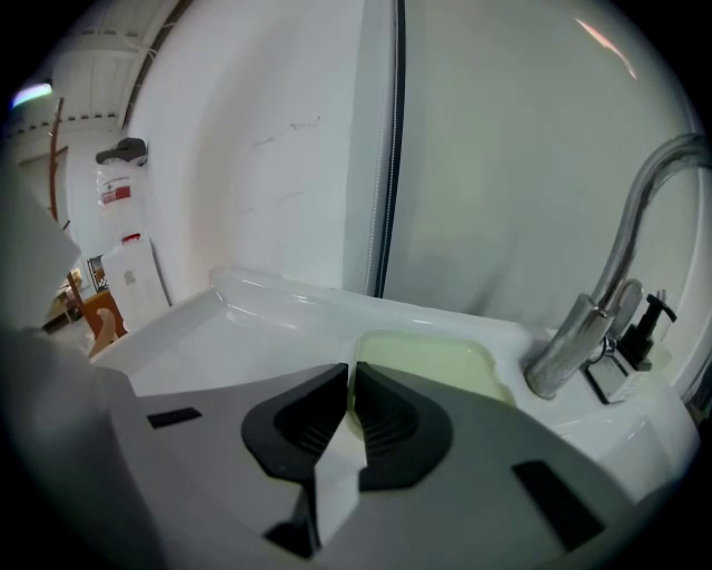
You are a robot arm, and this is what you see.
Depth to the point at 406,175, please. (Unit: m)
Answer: about 0.268 metres
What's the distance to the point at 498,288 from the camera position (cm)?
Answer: about 27.7 centimetres
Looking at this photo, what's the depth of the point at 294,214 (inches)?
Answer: about 7.7 inches
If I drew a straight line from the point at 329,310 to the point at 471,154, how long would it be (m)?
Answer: about 0.344 metres
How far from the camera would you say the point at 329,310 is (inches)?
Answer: about 8.0 inches
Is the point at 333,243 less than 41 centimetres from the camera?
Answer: yes
